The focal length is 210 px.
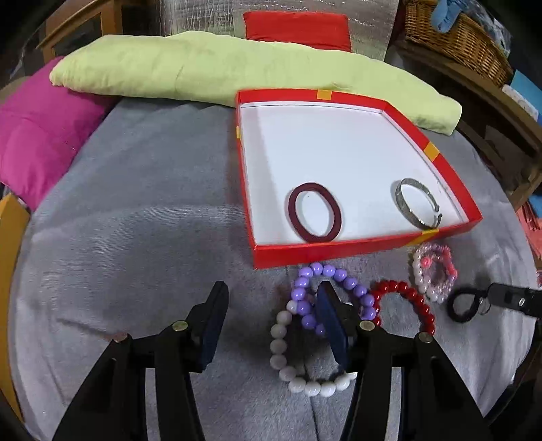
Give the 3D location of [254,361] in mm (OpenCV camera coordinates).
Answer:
(-9, 76, 107)

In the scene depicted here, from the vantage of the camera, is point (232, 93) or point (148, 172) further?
point (232, 93)

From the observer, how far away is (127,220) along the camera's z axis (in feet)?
0.51

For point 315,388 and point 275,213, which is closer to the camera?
point 315,388

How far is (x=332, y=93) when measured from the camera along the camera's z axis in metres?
0.27

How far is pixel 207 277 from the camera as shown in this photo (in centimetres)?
13.5

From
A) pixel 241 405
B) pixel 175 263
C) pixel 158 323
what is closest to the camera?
pixel 241 405

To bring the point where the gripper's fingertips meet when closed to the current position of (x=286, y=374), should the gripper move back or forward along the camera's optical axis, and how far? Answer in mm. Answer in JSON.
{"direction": "back", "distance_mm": 30}

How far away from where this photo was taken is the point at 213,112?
267mm

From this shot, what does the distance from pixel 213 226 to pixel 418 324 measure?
0.18 metres

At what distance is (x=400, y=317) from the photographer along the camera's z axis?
122mm

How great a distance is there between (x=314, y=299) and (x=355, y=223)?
0.245ft

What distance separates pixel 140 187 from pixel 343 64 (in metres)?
0.40

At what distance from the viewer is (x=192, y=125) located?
0.800 feet

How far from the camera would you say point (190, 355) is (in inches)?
2.44

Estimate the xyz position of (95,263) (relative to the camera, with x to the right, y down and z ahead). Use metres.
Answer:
(-0.151, 0.026, 0.131)

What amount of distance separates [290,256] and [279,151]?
128mm

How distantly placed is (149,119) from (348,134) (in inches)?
11.81

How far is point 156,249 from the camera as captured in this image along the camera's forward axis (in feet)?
0.47

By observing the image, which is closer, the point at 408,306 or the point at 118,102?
the point at 408,306

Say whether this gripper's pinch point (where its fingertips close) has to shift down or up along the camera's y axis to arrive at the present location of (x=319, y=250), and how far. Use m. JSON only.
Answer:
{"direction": "up", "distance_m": 0.024}

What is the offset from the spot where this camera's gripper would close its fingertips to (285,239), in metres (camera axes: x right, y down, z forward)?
(0.011, -0.030, 0.018)

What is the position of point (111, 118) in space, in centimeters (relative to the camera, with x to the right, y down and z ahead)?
(-28.5, -20.4, 24.8)

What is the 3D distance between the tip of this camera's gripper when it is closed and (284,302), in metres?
0.01

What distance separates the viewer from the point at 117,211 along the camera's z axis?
16.1cm

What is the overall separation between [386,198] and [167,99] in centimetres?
36.4

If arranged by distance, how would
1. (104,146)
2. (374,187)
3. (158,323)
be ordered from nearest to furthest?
(158,323) < (374,187) < (104,146)
